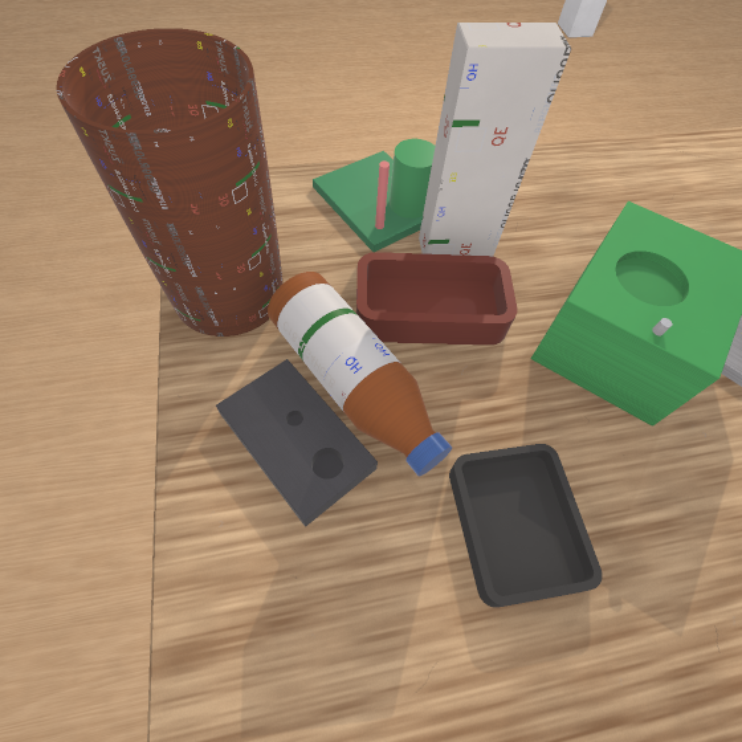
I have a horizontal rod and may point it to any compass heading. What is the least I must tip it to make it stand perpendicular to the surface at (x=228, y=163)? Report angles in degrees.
0
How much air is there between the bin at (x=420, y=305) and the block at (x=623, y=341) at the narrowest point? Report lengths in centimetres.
3
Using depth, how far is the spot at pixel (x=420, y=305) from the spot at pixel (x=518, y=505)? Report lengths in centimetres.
18
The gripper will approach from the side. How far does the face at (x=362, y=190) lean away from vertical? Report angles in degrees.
90
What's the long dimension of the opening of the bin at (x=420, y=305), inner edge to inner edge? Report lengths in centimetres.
11
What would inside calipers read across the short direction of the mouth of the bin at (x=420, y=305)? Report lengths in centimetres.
6
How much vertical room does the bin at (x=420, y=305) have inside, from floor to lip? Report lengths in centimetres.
2
